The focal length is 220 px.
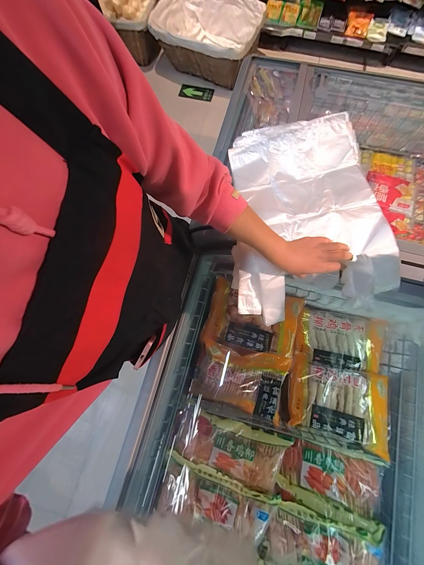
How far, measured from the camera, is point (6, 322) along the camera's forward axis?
0.18 metres

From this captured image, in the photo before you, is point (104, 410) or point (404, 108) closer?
point (404, 108)

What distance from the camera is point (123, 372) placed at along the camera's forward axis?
1.33 m

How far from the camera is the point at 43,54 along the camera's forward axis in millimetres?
153

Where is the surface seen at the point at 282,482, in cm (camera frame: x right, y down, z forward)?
(23.2, 63.1, 74.7)

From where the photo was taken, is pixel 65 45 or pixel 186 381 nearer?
pixel 65 45

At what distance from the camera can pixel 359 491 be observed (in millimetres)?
678

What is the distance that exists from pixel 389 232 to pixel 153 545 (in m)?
0.60

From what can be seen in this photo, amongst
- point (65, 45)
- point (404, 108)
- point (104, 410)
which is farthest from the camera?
point (104, 410)

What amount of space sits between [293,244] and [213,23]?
8.812 feet

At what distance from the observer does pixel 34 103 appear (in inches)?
5.90

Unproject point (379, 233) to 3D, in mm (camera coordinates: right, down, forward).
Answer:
(365, -109, 449)

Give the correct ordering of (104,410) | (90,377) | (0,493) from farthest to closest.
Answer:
1. (104,410)
2. (90,377)
3. (0,493)

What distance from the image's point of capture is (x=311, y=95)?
916mm

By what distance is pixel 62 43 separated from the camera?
0.15 meters

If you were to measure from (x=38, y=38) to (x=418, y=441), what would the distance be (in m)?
1.05

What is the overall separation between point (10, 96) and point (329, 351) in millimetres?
905

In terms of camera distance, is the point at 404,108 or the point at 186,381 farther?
the point at 404,108

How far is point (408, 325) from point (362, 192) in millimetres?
497

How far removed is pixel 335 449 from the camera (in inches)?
28.15

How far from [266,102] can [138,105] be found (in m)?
1.18

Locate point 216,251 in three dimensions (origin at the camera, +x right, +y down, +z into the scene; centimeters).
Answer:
(1.8, -9.5, 65.3)

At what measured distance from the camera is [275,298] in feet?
1.60
